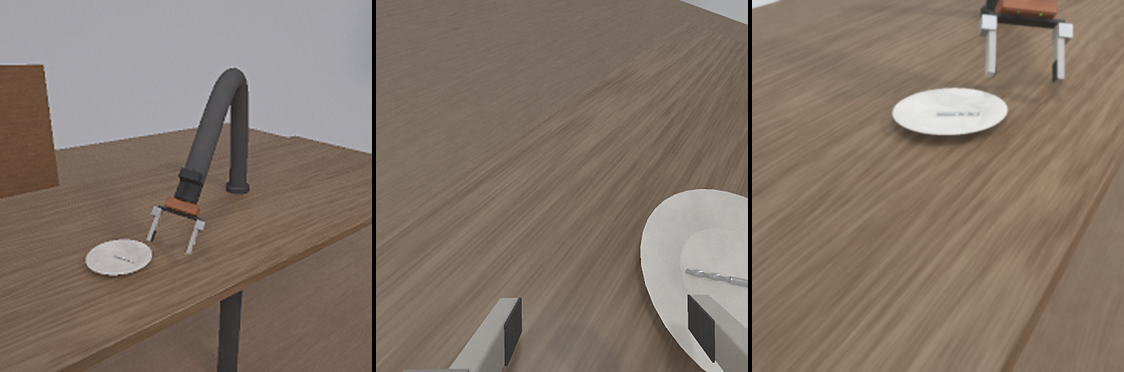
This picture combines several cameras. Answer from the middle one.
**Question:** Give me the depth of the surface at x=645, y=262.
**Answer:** 200mm, roughly.

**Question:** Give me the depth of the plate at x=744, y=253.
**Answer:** 224mm, roughly.

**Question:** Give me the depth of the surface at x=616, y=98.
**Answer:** 362mm, roughly.

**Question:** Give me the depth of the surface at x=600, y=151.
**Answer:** 294mm, roughly.

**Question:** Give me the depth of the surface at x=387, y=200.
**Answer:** 1334mm, roughly.

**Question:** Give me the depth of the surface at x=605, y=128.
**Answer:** 320mm, roughly.

